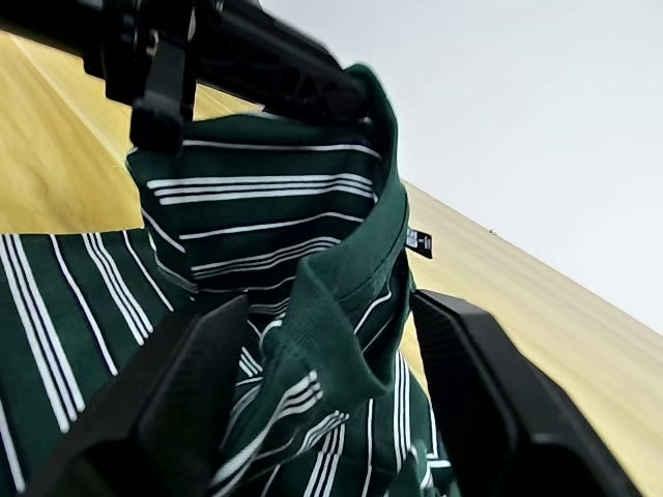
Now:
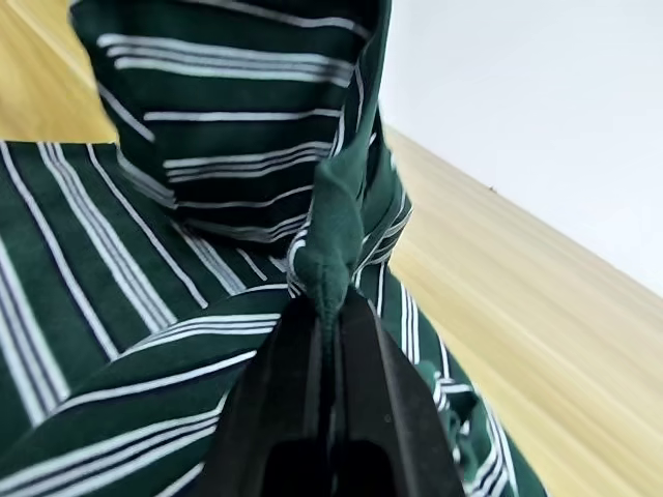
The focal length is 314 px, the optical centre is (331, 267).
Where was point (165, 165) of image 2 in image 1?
[192, 268]
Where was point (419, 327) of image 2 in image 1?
[410, 398]
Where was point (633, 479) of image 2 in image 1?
out of view
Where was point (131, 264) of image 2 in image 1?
hidden
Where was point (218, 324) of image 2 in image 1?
hidden
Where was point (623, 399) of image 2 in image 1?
hidden
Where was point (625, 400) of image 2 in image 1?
hidden
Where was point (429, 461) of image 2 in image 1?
on the gripper
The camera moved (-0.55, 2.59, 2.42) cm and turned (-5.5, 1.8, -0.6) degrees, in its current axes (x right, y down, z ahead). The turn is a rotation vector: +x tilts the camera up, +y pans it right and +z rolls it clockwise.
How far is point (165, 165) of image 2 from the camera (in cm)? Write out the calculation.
Match in image 1: (192, 268)
Lens distortion: small
Corrected for the turn = (192, 268) rotated by (5.5, -1.8, 0.6) degrees = (180, 236)
Shift in y = 236 - 165 = 71 px
Pixels from centre = 236 - 267 = -31 px
Depth = (focal length * move down - pixels from centre * move ahead) / shift = (314 * 2.59 - (-31) * 2.42) / 71 = (813.26 - (-75.02)) / 71 = 888.28 / 71 = 12.5 cm
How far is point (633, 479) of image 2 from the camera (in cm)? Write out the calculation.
Match in image 1: out of view, so can't triangulate
Depth ≈ 16.4 cm
